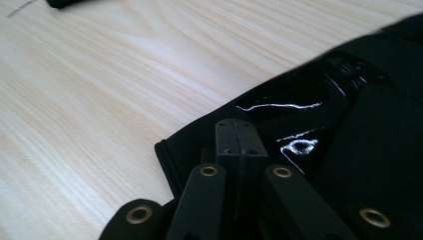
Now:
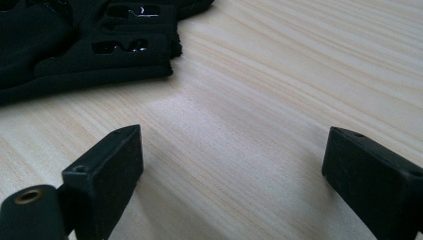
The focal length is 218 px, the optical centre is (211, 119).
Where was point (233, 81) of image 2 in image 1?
[169, 103]
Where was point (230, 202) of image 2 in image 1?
hidden
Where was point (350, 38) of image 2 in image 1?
[294, 50]
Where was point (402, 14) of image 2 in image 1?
[353, 19]
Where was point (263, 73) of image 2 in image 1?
[199, 94]
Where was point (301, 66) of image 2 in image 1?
[238, 84]
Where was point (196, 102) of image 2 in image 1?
[130, 127]
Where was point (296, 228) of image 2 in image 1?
out of view
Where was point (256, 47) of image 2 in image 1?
[196, 64]
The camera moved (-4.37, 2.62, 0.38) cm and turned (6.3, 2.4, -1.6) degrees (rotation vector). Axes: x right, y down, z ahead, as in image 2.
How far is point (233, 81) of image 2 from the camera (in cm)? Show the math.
Match in image 1: (169, 103)
Lens distortion: small
Without the rotation = (169, 103) rotated by (-6.3, -2.4, 1.6) degrees = (160, 126)
Disparity in x = 160 - 233 = -73 px
Pixels from centre = 160 - 211 = -51 px
Depth = (focal length * move right - pixels from centre * move ahead) / disparity = (218 * (-4.37) - (-51) * 0.38) / (-73) = (-952.66 - (-19.38)) / (-73) = -933.28 / (-73) = 12.8 cm
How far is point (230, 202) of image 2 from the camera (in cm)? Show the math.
Match in image 1: hidden, so can't triangulate
Depth by eye ≈ 9.5 cm
